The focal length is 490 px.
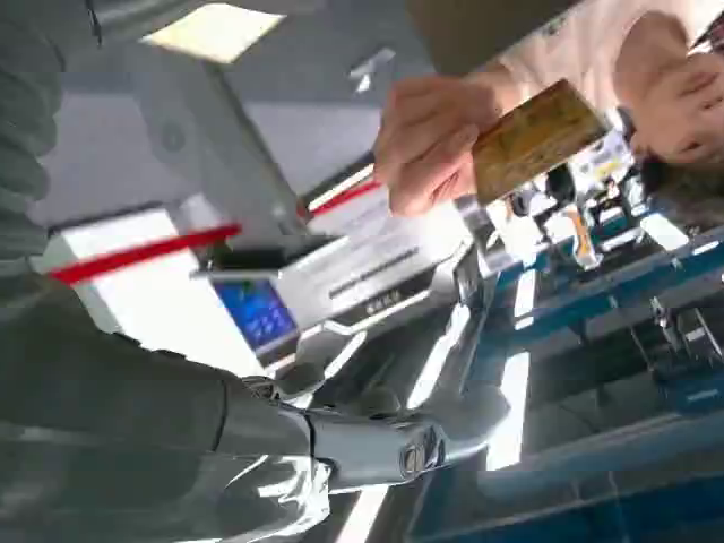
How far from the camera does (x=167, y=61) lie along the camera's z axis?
155.2cm

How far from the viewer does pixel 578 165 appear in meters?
1.974

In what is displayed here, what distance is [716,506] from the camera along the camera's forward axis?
1.774m

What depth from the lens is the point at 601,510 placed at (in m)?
2.028

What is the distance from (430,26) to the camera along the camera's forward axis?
13.10 inches

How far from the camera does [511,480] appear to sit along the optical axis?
8.058 feet

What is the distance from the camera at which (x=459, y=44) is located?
1.069 ft

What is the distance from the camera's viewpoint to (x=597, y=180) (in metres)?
1.998
